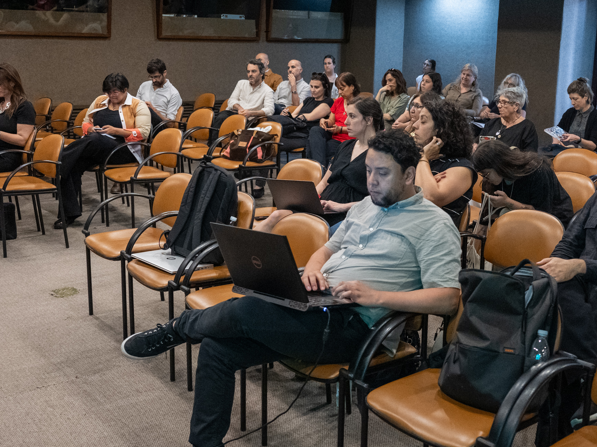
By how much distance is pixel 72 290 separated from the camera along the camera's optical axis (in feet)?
17.4

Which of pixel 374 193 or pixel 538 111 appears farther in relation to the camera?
pixel 538 111

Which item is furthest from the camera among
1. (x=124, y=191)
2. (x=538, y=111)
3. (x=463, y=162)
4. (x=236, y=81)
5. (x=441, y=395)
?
(x=236, y=81)

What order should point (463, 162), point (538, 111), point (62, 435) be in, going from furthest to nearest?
1. point (538, 111)
2. point (463, 162)
3. point (62, 435)

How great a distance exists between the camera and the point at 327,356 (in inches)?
112

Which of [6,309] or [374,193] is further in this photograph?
[6,309]

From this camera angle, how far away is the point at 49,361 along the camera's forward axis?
419cm

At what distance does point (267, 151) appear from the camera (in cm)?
743

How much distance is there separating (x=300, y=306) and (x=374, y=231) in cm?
47

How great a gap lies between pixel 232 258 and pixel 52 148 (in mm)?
3887

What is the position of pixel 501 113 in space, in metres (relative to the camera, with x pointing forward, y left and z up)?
(6.12, -1.69, 0.92)

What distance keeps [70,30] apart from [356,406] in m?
8.70

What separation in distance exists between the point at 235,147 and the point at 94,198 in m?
1.70

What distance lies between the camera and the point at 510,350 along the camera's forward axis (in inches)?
92.5

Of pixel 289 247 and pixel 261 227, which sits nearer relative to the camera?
pixel 289 247

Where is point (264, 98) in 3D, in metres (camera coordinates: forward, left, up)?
(9.07, 0.40, 1.50)

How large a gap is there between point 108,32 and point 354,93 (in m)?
5.19

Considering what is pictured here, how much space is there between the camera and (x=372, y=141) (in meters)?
2.89

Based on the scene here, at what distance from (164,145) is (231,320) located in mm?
4220

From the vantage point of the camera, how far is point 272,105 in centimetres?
901

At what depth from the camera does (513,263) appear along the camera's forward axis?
3.58 metres

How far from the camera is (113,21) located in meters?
11.1

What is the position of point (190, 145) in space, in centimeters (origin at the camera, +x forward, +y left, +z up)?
(842, 117, 86)
